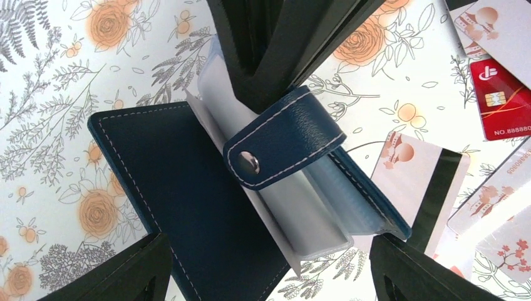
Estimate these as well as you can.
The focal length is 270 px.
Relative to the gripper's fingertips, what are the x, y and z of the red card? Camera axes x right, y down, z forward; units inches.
(6.0, -2.8, 3.2)
